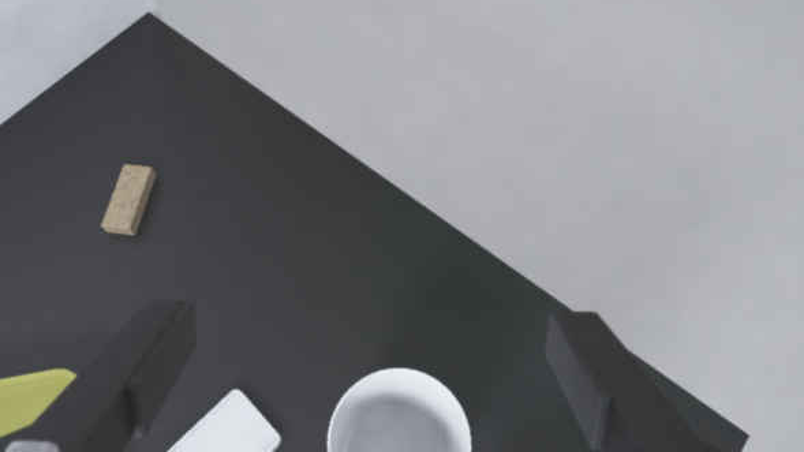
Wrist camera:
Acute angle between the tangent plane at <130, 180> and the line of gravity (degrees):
90 deg
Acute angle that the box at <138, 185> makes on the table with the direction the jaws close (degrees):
84 deg
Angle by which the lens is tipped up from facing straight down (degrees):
25 deg
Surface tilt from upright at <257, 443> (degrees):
90 deg
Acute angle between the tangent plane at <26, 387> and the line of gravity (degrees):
3 deg
